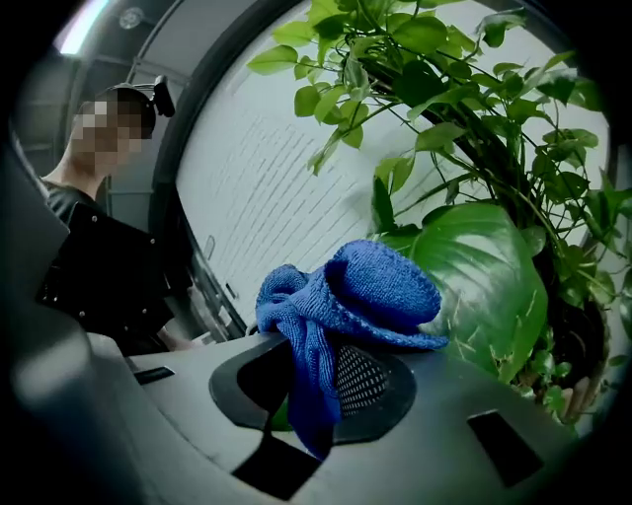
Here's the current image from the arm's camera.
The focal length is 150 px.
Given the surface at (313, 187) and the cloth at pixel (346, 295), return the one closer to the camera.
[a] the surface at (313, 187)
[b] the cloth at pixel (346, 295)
b
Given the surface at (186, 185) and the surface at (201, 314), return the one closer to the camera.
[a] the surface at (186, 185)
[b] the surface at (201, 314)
a
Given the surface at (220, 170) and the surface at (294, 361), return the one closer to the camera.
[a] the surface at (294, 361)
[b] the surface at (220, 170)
a
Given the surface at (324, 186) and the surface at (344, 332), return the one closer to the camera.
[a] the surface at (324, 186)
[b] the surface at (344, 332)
b
